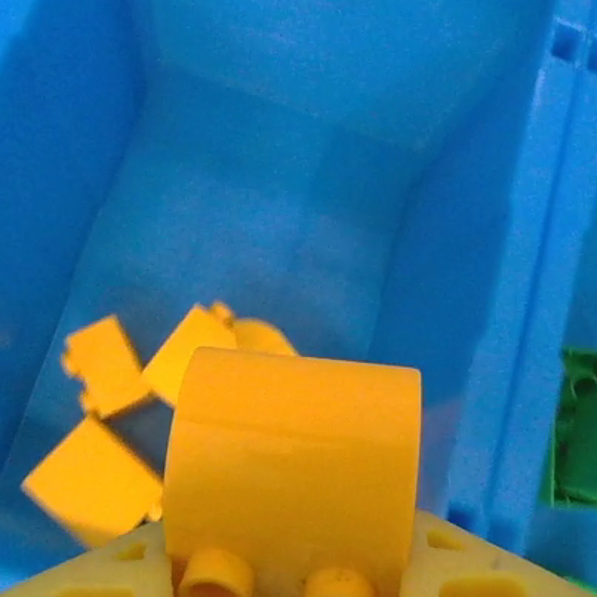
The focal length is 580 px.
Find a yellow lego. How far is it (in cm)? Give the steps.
Pixel: (89, 485)
Opposite edges: (63, 526), (135, 455)
Apparent span = √((135 − 63)² + (526 − 455)²) = 101 px
Actual span ≈ 3.3 cm
Distance from the camera = focal length × actual span / apparent span = 580 × 3.3 / 101 = 19.0 cm
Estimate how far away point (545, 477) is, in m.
0.226
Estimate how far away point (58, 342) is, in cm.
23.6
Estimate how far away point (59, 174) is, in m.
0.196
